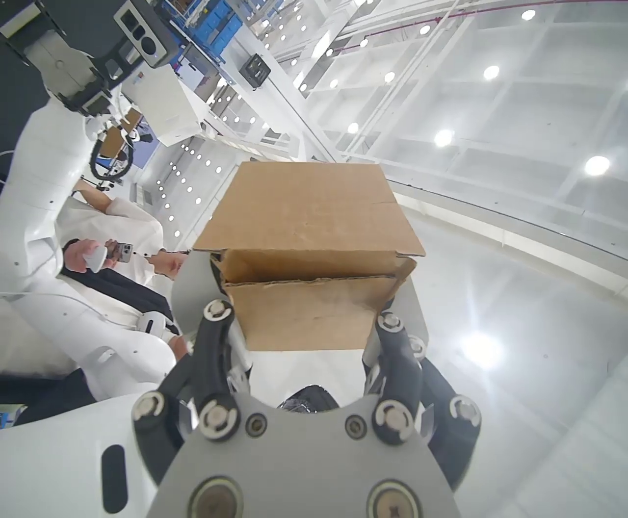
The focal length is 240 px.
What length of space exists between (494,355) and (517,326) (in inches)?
26.47

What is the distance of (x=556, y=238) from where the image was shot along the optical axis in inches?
138.58

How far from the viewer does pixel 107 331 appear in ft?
1.349

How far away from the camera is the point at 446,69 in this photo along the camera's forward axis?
5.051 m

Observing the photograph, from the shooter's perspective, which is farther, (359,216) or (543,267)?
(543,267)

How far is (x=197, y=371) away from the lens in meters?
0.070

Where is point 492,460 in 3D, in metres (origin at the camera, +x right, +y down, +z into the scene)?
(3.187, 3.402, 3.646)

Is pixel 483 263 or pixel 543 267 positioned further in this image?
pixel 483 263

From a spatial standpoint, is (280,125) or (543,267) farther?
(280,125)

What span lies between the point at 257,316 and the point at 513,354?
5605mm

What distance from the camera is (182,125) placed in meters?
1.015

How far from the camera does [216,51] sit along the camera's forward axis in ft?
16.841

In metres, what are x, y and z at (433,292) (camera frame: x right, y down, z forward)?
(2.850, 0.681, 5.185)

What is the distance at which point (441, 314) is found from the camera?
499.9 centimetres

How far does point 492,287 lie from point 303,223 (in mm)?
5614

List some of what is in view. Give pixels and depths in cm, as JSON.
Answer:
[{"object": "carton", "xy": [306, 230], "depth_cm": 9.0}]

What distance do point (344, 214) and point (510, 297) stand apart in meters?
5.553

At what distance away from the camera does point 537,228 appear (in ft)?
12.208
